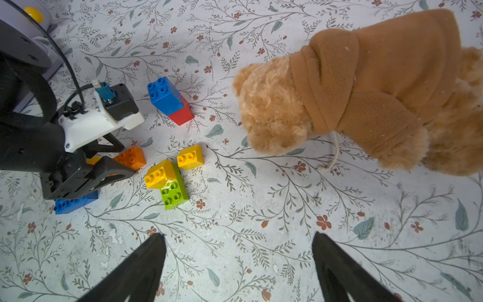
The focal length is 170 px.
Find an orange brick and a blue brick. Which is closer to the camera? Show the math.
Orange brick: pixel (129, 158), depth ≈ 28.8 cm
Blue brick: pixel (165, 96), depth ≈ 23.9 cm
Comparison: 23.9 < 28.8
Closer to the camera: blue brick
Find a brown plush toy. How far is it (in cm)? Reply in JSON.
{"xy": [385, 83], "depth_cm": 16.1}
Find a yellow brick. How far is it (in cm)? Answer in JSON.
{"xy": [160, 175], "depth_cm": 23.6}
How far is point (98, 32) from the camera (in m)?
0.43
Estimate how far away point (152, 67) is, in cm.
36.4
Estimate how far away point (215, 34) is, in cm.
35.6
